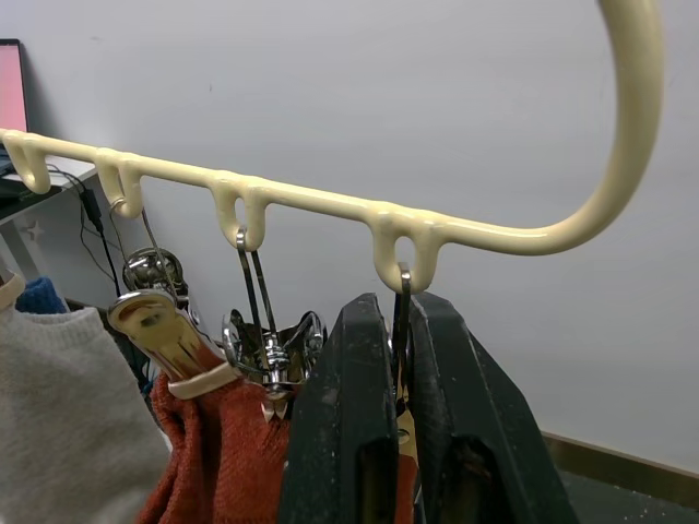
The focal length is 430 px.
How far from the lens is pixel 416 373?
0.251 ft

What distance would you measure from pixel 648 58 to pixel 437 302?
0.178ft

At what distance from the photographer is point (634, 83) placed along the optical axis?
2.75 inches

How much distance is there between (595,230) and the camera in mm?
77

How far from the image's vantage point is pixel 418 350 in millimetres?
79

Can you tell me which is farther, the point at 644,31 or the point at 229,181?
the point at 229,181

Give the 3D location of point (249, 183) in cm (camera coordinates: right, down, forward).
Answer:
(-2.4, -1.8, 10.4)

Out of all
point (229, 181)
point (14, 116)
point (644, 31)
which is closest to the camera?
point (644, 31)

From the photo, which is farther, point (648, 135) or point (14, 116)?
point (14, 116)

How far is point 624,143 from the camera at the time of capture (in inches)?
2.94

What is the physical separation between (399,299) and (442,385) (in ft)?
0.09

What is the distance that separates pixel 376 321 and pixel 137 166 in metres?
0.08

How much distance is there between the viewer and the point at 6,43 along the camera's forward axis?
34.77 inches

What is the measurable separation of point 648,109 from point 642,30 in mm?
13

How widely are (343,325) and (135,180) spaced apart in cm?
7.9

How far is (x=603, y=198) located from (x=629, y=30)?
2.7 cm

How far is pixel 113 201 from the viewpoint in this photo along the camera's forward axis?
0.12 m

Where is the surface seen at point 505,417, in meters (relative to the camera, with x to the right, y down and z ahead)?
(0.023, 0.023, 0.063)

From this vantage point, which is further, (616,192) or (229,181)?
(229,181)

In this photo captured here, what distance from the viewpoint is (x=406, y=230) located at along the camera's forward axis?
0.295ft

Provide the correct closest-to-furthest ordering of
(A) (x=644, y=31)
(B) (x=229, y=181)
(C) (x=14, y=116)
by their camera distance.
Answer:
(A) (x=644, y=31)
(B) (x=229, y=181)
(C) (x=14, y=116)

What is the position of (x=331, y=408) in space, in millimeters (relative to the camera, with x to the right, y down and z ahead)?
(-3, 22, 64)

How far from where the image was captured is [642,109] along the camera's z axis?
71 millimetres
